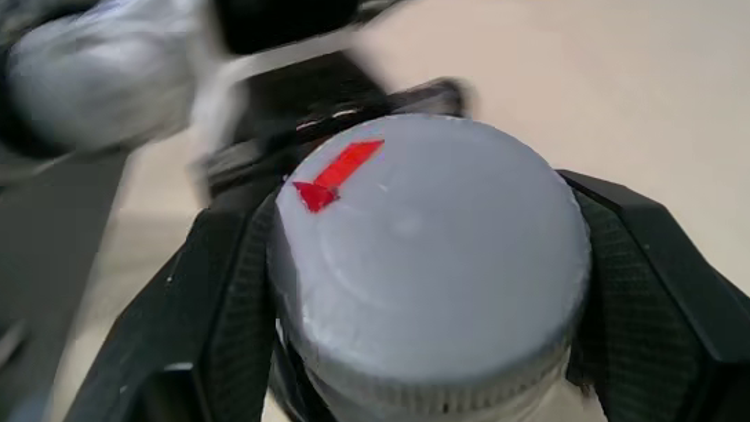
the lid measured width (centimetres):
4
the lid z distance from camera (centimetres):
7
